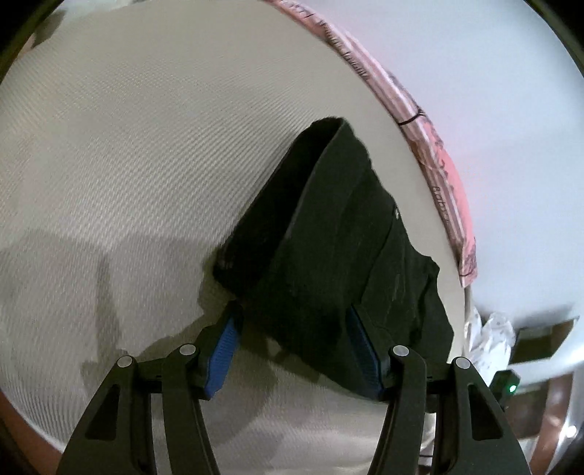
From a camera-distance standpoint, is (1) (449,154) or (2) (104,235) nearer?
(2) (104,235)

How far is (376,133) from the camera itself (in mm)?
308

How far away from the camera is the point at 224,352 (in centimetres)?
7.8

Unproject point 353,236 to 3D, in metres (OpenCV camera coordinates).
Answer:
(0.041, -0.007, 0.150)

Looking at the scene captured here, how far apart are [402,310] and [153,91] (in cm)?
28.9

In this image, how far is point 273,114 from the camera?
161 mm

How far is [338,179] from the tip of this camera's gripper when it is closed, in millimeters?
81

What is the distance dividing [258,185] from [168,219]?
6.1 centimetres

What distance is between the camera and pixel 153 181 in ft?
0.295

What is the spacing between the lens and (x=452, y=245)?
1.954 feet

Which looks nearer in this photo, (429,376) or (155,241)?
(429,376)

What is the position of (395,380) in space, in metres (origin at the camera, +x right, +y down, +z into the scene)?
(0.036, 0.046, 0.062)

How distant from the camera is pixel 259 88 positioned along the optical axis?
157 mm

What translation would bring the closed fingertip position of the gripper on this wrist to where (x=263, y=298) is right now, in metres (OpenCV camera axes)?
(-0.013, -0.011, -0.033)

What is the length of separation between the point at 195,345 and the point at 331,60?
1.436 feet

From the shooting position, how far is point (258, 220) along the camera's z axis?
0.119m

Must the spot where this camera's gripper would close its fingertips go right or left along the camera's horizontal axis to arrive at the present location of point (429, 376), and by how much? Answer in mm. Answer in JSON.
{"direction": "right", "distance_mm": 50}

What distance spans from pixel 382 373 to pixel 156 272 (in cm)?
9.9

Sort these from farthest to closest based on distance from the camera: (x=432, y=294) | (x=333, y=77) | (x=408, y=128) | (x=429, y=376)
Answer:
(x=408, y=128)
(x=432, y=294)
(x=333, y=77)
(x=429, y=376)

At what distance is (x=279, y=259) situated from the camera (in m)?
0.099

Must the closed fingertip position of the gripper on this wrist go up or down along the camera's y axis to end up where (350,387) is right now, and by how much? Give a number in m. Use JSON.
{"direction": "down", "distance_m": 0.060}

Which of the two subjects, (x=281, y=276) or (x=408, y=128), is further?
(x=408, y=128)

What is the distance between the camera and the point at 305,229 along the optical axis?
11.2cm

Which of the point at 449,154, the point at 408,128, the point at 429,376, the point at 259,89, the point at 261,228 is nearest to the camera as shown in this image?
the point at 429,376

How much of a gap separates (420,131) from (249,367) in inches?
20.37

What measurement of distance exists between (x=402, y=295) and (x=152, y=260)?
225 mm

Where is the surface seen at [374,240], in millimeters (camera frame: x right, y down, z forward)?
(63, -5, 166)
